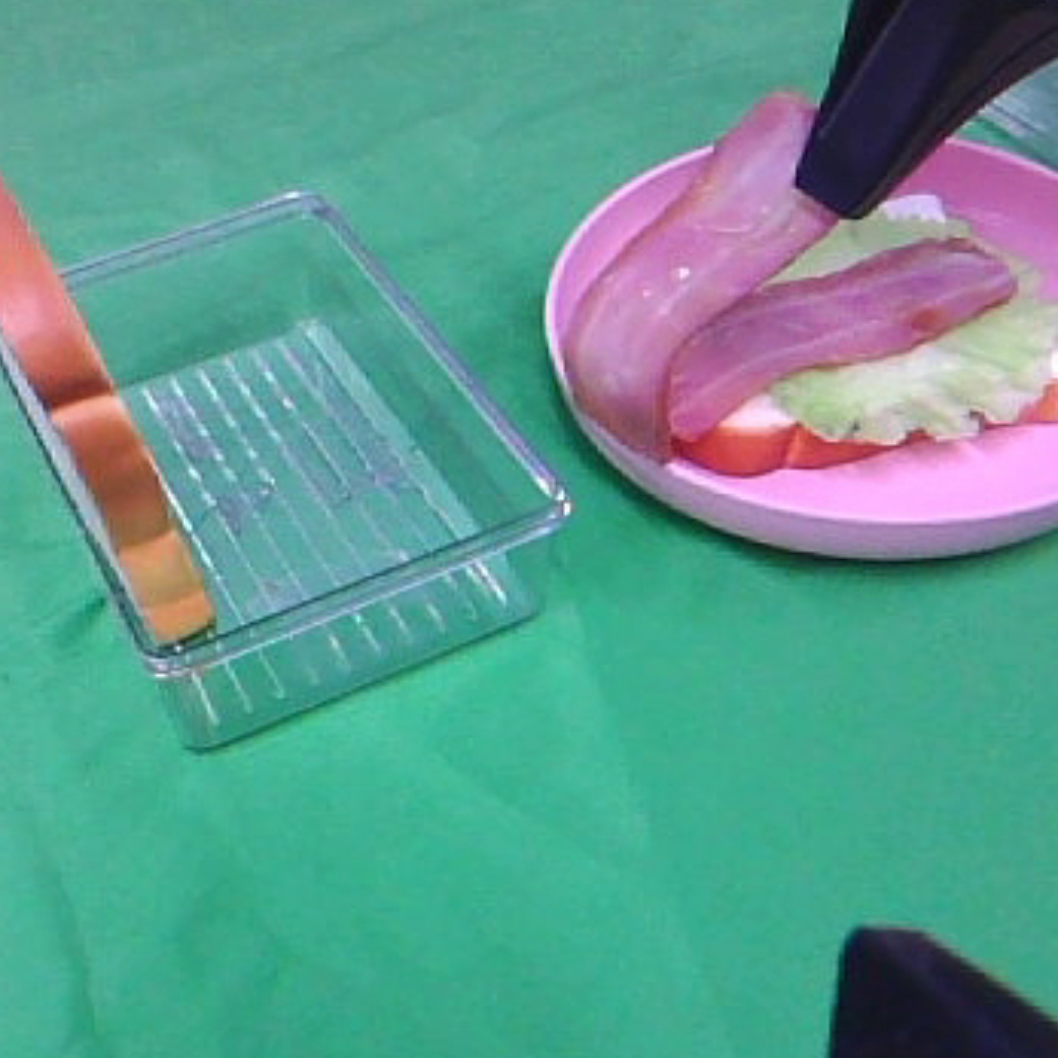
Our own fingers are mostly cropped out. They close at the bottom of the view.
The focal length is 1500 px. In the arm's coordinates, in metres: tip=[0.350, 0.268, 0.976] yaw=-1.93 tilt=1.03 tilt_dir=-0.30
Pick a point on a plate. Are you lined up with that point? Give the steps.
Plate: at (983, 492)
Where the gripper would land if lowered straight down: below the image
Offset right in the image ≈ 0.187 m
Offset up in the image ≈ 0.288 m
Image right, in the arm's axes = (cos(yaw), sin(yaw)) = (cos(-1.93), sin(-1.93)) = (-0.352, -0.936)
Image up, in the arm's axes = (-sin(yaw), cos(yaw)) = (0.936, -0.352)
Move = offset right × image right + offset up × image up = 0.187 × (-0.352, -0.936) + 0.288 × (0.936, -0.352) = (0.204, -0.276) m
Goal = tip + move = (0.350, 0.268) + (0.204, -0.276) = (0.554, -0.008) m
Distance to move = √(0.204² + (-0.276)²) = 0.343 m
Lined up (within 0.02 m)? 0.343 ≥ 0.02, so no
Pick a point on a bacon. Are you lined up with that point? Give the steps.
Bacon: at (888, 303)
Where the gripper would land if lowered straight down: below the image
Offset right in the image ≈ 0.159 m
Offset up in the image ≈ 0.338 m
Image right, in the arm's axes = (cos(yaw), sin(yaw)) = (cos(-1.93), sin(-1.93)) = (-0.352, -0.936)
Image up, in the arm's axes = (-sin(yaw), cos(yaw)) = (0.936, -0.352)
Move = offset right × image right + offset up × image up = 0.159 × (-0.352, -0.936) + 0.338 × (0.936, -0.352) = (0.260, -0.268) m
Goal = tip + move = (0.350, 0.268) + (0.260, -0.268) = (0.610, 0.000) m
Distance to move = √(0.260² + (-0.268)²) = 0.373 m
Lined up (within 0.02 m)? 0.373 ≥ 0.02, so no
